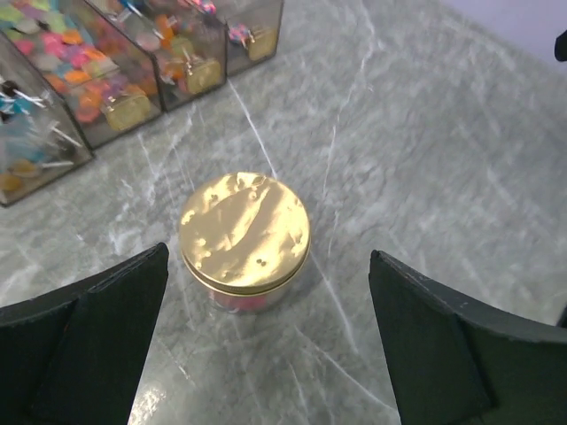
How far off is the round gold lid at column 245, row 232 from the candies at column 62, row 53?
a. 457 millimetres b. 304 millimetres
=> b. 304 millimetres
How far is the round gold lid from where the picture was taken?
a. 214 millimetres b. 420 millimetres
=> a. 214 millimetres
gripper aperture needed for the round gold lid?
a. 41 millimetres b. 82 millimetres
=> b. 82 millimetres
